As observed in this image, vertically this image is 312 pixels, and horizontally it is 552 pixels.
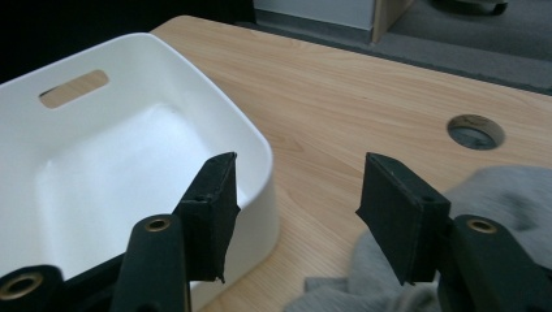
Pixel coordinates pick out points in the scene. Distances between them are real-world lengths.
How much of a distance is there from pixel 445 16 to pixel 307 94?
1629 millimetres

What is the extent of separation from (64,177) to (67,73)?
0.377 feet

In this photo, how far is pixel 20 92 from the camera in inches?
11.11

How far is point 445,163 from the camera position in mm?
257

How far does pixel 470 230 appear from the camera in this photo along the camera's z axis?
2.51 inches

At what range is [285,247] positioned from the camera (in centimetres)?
22.7

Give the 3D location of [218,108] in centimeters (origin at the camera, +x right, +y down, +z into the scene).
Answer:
(-4.8, -4.1, 23.9)

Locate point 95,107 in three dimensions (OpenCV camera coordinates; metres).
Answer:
(-0.211, -0.058, 0.330)

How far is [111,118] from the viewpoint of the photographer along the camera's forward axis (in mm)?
347

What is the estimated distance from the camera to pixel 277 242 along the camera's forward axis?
231 millimetres

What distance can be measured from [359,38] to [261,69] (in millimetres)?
1284

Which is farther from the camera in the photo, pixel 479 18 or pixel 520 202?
pixel 479 18

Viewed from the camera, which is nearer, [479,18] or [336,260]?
[336,260]

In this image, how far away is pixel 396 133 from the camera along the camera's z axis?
288mm

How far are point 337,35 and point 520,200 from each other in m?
1.523

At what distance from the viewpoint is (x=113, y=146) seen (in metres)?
0.337

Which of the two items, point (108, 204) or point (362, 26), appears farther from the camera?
point (362, 26)
